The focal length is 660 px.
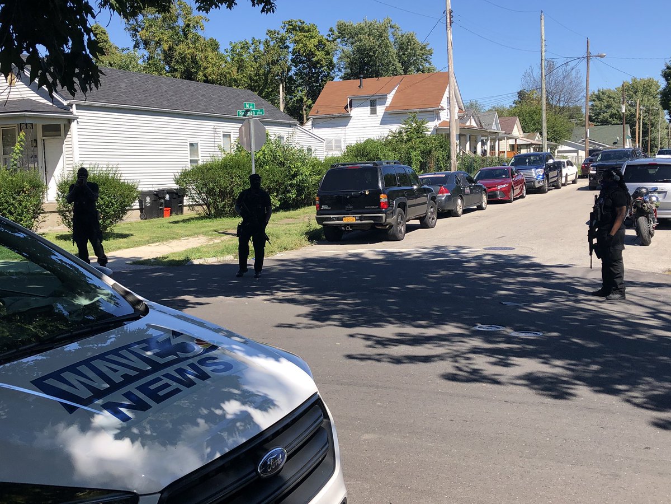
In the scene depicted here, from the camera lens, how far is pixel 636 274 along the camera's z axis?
1195 cm

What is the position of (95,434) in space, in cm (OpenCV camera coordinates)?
(-84, 64, 229)

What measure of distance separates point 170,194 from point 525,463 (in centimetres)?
2278

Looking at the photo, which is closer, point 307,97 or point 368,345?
point 368,345

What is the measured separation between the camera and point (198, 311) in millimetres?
9133

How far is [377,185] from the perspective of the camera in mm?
16859

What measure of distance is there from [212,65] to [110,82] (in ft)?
84.3

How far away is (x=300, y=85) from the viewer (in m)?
63.1

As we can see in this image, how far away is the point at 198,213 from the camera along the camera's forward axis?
2580 centimetres

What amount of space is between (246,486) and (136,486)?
43cm

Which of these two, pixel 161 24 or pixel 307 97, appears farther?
pixel 307 97

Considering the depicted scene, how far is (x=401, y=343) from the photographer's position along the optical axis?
7336 millimetres

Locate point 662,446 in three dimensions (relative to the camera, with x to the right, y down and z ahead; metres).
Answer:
(2.26, 1.34, 4.55)

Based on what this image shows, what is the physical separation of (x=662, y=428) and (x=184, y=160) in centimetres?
2488

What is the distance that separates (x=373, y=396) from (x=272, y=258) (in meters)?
9.62

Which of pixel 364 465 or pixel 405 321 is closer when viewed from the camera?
pixel 364 465

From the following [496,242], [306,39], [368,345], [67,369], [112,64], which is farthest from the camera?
[306,39]

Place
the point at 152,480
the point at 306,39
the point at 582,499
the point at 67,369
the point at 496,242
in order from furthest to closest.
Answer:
the point at 306,39, the point at 496,242, the point at 582,499, the point at 67,369, the point at 152,480

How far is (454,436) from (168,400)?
2735mm

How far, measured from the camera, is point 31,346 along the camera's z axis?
2.92 meters

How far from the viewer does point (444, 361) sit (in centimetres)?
659

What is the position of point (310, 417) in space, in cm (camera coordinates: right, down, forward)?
(-11, 73, 293)

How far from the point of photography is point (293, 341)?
745 centimetres
